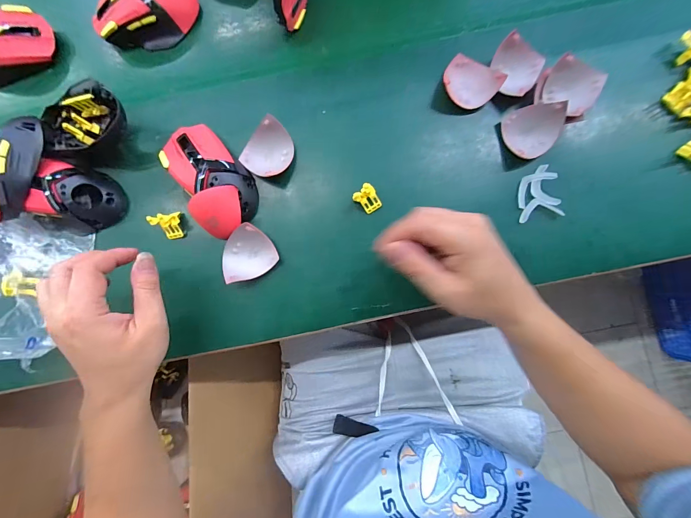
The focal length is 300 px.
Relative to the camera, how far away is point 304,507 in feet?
1.288

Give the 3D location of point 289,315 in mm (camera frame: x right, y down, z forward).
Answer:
(-63, 64, 341)

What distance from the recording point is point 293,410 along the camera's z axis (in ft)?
1.549

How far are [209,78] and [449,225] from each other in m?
0.345

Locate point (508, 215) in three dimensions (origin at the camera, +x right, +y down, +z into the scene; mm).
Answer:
(185, -50, 344)

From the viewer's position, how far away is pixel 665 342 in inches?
37.94

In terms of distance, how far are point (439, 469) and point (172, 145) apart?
1.510ft

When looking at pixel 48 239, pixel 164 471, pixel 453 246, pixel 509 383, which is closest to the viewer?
pixel 453 246

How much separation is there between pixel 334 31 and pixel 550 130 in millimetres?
276

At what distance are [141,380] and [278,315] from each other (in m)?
0.134

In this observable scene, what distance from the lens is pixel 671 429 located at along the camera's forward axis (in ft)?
0.829

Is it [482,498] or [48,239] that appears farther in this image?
[48,239]

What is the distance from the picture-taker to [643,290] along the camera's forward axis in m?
0.982

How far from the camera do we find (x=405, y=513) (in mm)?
303

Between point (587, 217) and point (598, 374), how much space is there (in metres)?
0.167

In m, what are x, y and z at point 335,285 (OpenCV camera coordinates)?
(-0.011, 0.030, 0.346)

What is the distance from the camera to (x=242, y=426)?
486mm

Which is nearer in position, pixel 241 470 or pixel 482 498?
pixel 482 498

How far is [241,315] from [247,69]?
300 mm

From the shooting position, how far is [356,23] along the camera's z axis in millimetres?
369

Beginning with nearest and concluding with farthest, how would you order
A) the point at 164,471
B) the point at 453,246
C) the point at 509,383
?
the point at 453,246 < the point at 164,471 < the point at 509,383

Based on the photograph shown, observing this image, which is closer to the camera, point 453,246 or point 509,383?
point 453,246

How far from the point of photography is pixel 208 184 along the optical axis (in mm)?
313
